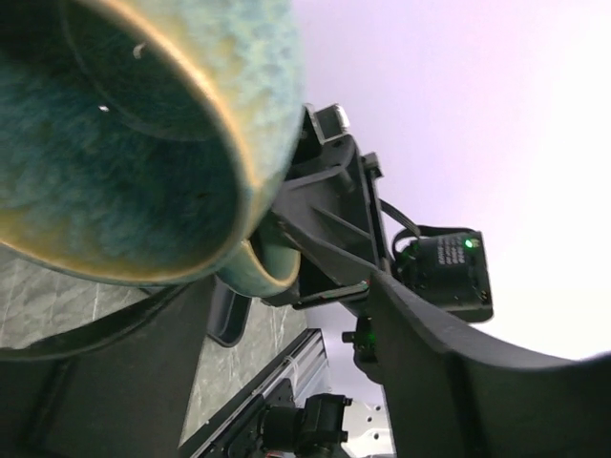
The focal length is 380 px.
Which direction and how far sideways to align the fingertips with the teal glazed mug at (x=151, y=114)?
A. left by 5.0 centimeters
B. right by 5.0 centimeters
A
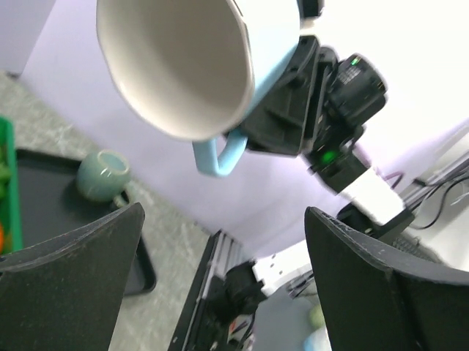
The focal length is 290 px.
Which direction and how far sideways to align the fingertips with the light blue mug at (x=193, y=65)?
Left by 1.8 centimeters.
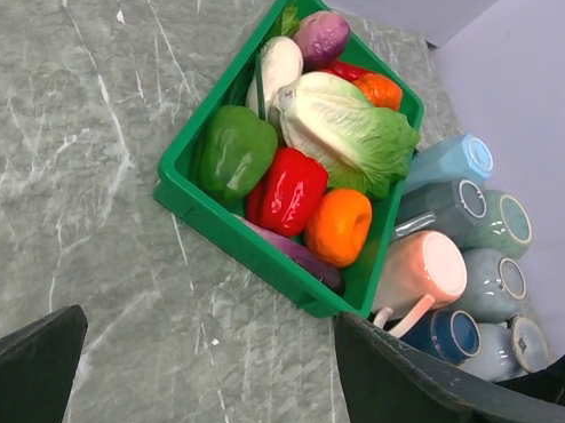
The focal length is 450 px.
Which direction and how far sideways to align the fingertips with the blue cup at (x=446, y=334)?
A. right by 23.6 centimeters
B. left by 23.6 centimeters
A
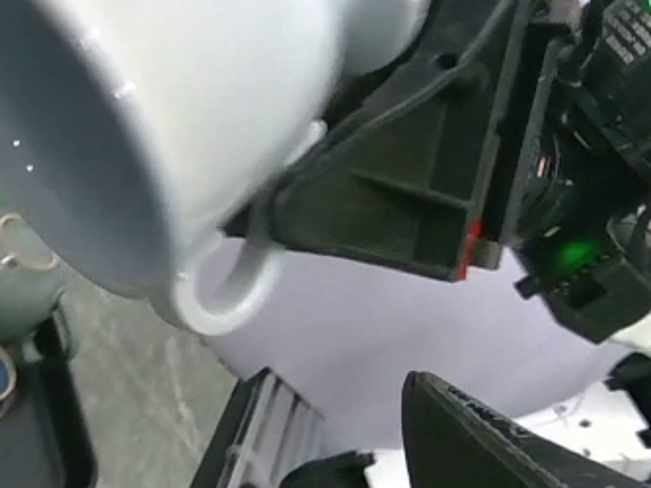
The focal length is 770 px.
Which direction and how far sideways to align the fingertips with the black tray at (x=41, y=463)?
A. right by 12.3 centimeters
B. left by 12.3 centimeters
B
